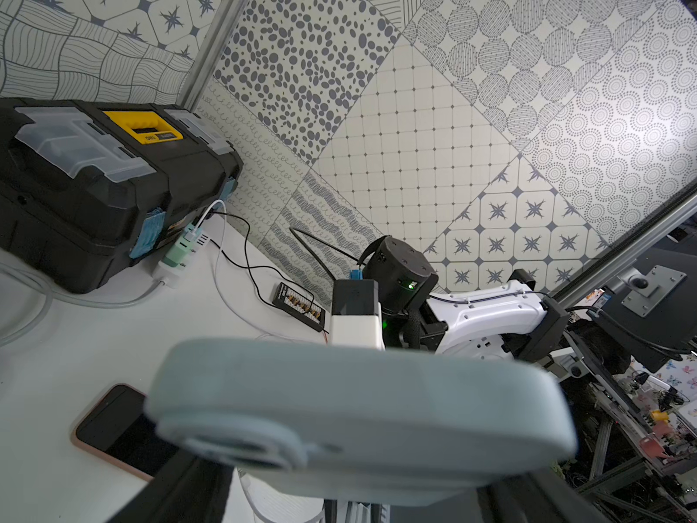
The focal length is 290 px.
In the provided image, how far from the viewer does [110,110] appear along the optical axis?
485 mm

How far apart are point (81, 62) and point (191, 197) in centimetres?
27.1

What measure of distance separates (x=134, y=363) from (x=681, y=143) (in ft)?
3.572

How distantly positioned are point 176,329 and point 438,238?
1.988ft

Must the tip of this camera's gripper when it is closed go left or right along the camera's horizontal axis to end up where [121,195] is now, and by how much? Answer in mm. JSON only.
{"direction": "left", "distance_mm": 296}

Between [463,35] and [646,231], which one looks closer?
[463,35]

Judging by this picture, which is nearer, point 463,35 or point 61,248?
point 61,248

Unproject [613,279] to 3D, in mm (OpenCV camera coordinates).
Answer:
(642, 40, 700)

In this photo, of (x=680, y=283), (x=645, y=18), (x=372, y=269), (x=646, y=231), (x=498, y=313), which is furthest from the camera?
(x=646, y=231)

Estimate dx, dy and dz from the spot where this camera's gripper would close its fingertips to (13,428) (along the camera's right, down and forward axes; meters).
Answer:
(-0.351, 0.115, 0.219)

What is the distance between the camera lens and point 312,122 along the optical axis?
72.6 centimetres

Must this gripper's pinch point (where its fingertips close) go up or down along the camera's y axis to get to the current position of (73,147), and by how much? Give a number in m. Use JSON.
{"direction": "up", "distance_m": 0.183}

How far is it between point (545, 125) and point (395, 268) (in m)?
0.602

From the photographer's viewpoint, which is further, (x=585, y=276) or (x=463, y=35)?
(x=585, y=276)

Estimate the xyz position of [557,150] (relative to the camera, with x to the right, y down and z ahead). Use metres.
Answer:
(0.468, -0.233, 0.642)

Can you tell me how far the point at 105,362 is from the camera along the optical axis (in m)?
0.408

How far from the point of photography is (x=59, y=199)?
1.218ft

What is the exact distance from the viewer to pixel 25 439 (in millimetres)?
316

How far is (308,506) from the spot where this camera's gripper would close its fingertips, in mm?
459

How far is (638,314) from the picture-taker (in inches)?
25.76

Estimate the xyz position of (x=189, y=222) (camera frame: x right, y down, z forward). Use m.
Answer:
(-0.318, -0.074, 0.593)

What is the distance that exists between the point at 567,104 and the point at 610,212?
0.259 metres

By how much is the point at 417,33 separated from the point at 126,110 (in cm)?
58.9

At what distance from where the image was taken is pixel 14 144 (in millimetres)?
354

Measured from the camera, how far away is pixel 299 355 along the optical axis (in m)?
0.051

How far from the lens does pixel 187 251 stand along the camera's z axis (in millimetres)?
554

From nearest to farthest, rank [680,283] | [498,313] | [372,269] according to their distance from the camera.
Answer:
[372,269] → [498,313] → [680,283]
